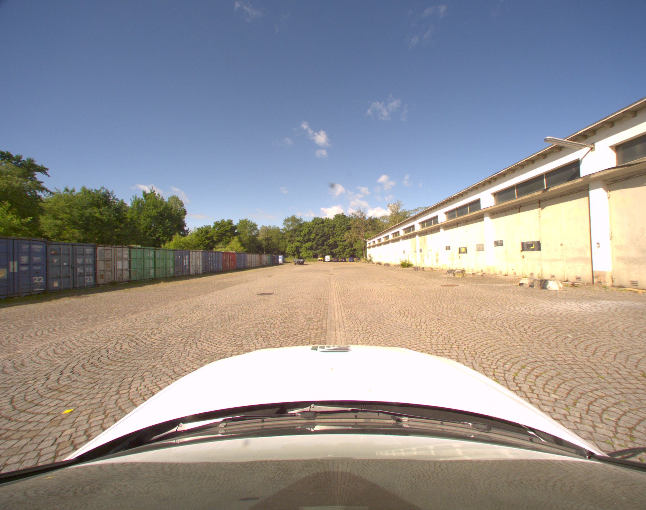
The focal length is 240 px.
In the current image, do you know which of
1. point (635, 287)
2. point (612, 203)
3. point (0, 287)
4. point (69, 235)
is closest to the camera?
point (635, 287)

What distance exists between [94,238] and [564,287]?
4950 cm

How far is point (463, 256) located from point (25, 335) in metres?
20.9

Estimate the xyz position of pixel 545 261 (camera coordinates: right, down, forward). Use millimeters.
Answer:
(9872, 364, 10956)

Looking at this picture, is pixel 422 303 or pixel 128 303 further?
pixel 128 303

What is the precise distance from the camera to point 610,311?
518cm

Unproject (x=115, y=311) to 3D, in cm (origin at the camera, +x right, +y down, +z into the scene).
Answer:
(-714, 194, 813)

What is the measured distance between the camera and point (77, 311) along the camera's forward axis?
822 centimetres

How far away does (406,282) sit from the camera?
1307cm

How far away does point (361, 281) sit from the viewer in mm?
14734

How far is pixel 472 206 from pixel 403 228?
15.3 m

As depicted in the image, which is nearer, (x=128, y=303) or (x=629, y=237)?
(x=629, y=237)

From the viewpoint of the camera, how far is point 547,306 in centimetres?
594

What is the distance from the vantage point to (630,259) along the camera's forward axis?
7.86 metres

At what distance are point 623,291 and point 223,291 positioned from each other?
15688 millimetres

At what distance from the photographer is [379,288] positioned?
1123 cm

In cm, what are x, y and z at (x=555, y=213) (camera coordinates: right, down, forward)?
(980, -170, 1037)

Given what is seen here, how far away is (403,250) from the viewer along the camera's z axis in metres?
32.2

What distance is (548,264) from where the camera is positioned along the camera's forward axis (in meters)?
10.8

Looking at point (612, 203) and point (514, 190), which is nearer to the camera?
point (612, 203)

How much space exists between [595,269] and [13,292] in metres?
23.4

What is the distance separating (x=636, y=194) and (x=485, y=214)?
285 inches

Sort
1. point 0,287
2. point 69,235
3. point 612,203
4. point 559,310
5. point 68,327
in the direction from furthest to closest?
point 69,235 > point 0,287 > point 612,203 > point 68,327 > point 559,310
